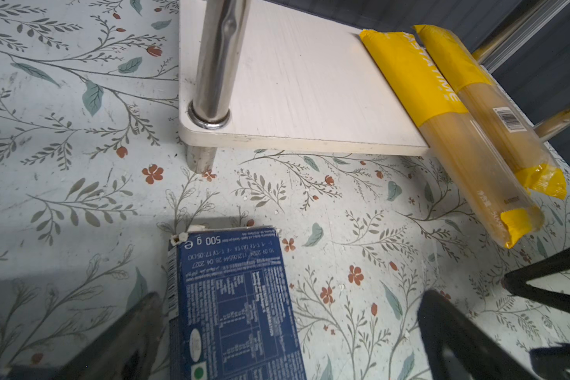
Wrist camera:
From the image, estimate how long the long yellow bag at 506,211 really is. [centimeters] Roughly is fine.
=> 26 cm.
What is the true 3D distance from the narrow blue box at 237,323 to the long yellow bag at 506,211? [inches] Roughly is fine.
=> 9 in.
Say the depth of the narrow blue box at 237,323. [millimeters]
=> 156 mm.
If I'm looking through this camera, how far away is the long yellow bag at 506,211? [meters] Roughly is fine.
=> 0.23 m.
